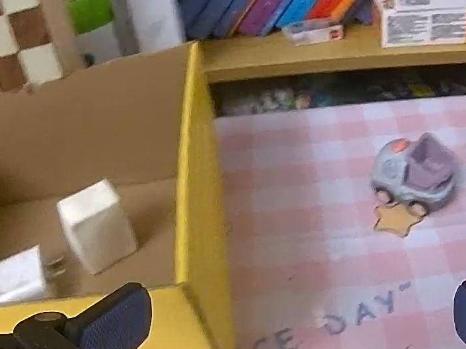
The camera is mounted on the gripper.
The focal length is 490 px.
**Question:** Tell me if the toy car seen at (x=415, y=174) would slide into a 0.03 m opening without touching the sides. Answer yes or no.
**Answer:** No

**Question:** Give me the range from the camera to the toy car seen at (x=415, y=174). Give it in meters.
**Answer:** 0.341 m

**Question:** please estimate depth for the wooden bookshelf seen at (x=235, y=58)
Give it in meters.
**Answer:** 0.486 m

